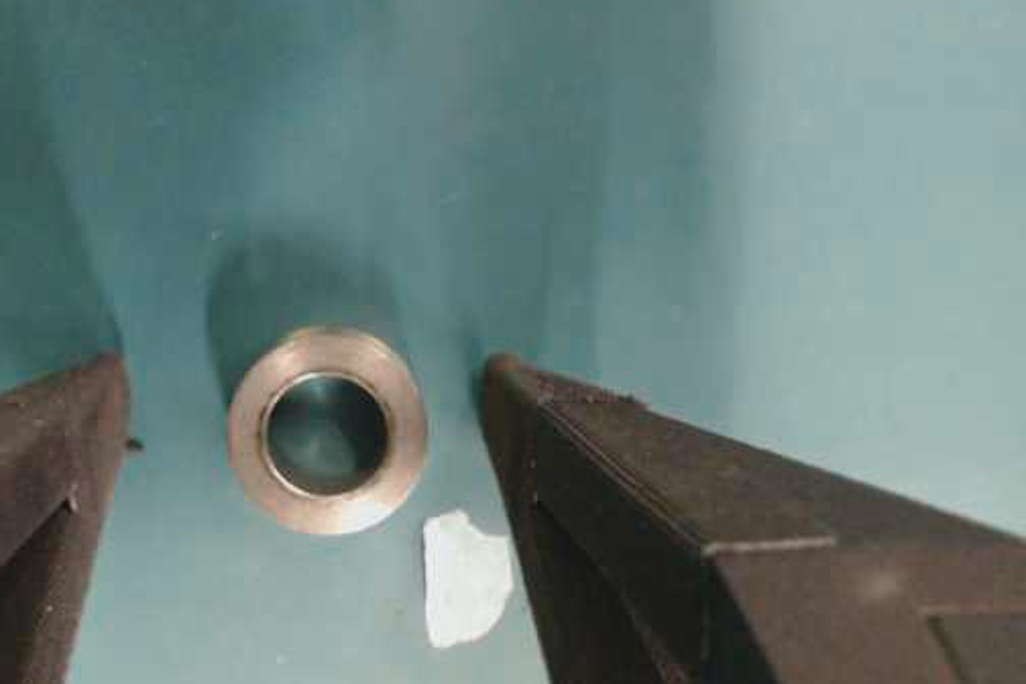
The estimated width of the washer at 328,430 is 2.3 cm.
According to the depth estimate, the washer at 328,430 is 16.0 cm from the camera.
